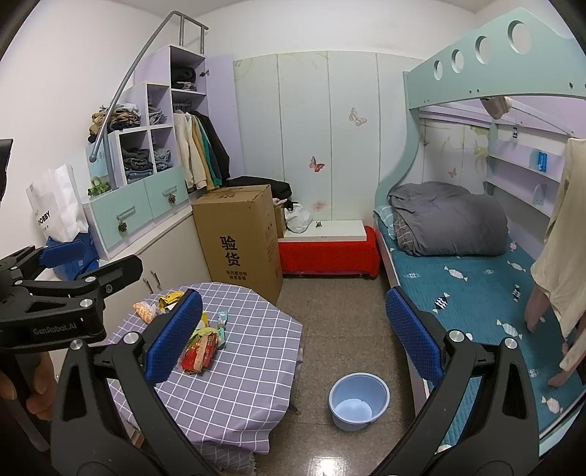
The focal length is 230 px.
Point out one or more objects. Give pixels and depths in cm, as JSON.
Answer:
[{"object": "yellow wrapper", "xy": [169, 298], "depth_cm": 58.1}, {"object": "orange packet", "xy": [145, 310], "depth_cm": 55.4}]

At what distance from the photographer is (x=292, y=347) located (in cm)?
48.9

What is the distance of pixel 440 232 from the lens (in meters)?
1.15

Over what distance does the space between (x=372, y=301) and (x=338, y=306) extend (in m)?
0.26

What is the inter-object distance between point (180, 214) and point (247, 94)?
111.2 cm

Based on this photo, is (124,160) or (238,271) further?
(238,271)

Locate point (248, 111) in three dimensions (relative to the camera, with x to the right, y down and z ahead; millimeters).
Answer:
(-381, -946, 1676)

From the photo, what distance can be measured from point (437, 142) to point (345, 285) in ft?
4.67

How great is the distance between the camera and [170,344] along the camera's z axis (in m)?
0.07

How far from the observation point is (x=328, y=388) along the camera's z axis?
94.6 centimetres

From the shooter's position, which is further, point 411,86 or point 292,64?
point 292,64

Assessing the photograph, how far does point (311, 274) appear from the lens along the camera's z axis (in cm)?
189.6

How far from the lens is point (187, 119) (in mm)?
1312

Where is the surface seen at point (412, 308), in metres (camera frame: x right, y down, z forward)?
(0.053, 0.037, 0.086)

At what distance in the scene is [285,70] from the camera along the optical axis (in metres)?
1.50

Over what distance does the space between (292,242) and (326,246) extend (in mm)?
263

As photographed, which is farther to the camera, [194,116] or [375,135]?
[375,135]

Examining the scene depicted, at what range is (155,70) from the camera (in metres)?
1.06
